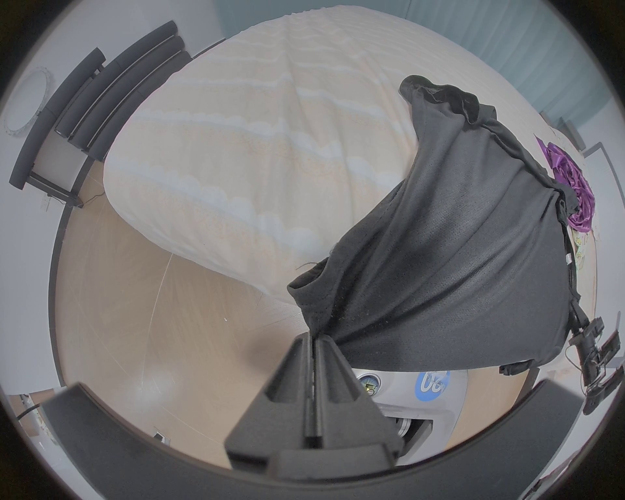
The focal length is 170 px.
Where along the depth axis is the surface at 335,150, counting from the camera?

4.9 inches

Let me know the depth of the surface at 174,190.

4.7 inches

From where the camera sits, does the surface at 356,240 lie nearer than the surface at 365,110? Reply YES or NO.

YES

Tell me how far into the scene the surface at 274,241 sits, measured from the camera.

4.7 inches

